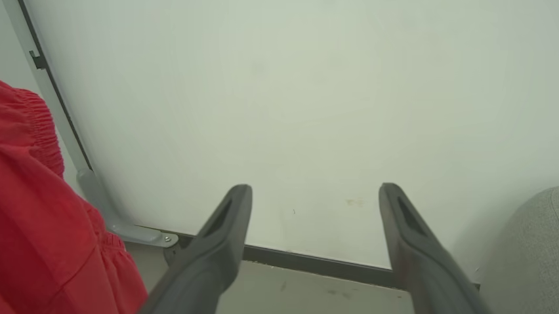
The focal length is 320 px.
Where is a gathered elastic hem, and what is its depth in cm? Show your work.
Pixel: (35, 122)
Opposite edges: (24, 89), (55, 173)
Span in pixels = sqrt((55 - 24)^2 + (173 - 89)^2) = 90 px
Physical span: about 5.5 cm
Distance = focal length * physical span / span in pixels = 320 * 5.5 / 90 = 19.6 cm
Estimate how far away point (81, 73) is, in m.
0.635
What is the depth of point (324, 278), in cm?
71.4
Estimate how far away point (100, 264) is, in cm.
21.7
